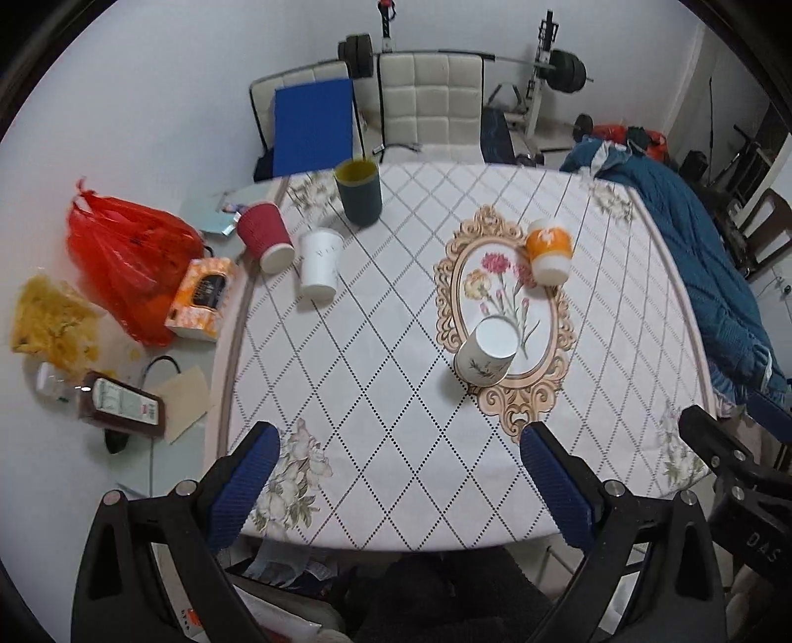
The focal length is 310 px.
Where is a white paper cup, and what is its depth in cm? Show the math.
Pixel: (321, 263)
Edge pixels: (299, 266), (339, 266)
Apparent size = 339 - 299 = 40 px
True size ~ 5.9 cm
Distance from the camera = focal length * true size / apparent size = 310 * 5.9 / 40 = 45.7 cm
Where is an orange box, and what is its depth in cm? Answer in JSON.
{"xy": [201, 299], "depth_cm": 42.2}
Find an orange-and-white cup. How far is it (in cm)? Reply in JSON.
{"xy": [548, 251], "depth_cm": 40.5}
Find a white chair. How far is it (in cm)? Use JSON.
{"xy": [428, 104], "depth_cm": 94.9}
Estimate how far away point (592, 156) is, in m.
1.226
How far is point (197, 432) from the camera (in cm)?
38.9
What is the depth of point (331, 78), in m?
0.812
